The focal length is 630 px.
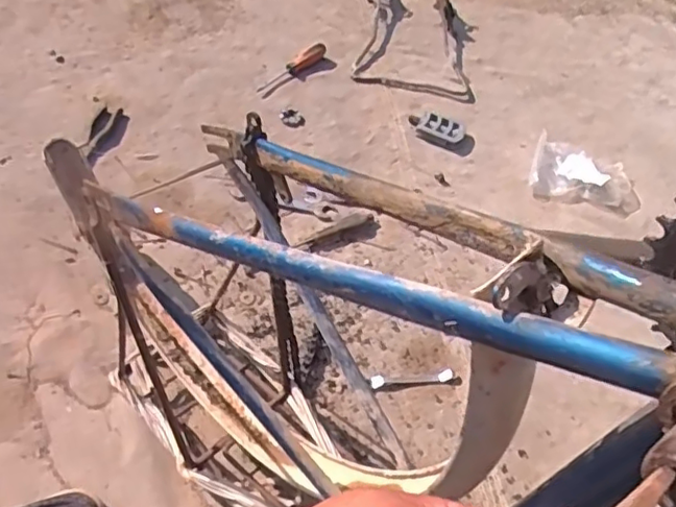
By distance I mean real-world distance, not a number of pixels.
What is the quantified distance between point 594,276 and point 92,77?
3.716ft

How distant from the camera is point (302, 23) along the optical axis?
1.35 meters

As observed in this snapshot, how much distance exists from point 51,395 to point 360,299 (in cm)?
63.9

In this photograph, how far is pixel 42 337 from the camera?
85.6 cm

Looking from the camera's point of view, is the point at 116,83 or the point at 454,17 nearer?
the point at 116,83

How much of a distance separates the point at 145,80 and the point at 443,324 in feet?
3.51

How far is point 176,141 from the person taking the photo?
43.43 inches

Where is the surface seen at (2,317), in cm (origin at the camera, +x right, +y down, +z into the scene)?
(-46.9, 9.0, 85.8)

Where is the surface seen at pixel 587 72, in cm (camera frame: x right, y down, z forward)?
(54.0, -39.2, 137.9)

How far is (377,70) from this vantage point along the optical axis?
1.28 m

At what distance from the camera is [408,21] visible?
1.39 m

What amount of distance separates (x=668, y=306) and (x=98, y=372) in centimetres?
73.9

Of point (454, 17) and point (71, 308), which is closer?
point (71, 308)

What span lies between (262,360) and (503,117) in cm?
73.9

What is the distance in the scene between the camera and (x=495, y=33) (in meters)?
1.43

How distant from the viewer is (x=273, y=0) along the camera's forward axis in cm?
137.1

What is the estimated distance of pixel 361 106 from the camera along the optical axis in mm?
1212

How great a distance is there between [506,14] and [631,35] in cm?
29.2

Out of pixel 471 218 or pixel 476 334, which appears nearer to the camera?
pixel 476 334

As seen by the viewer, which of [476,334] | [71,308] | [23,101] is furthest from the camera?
[23,101]

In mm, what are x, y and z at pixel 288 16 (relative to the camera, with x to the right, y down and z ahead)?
(-107, -511, 1346)

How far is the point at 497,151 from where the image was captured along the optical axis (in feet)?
3.93

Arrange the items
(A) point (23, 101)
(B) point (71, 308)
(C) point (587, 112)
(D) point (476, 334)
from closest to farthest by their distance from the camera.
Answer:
(D) point (476, 334) < (B) point (71, 308) < (A) point (23, 101) < (C) point (587, 112)
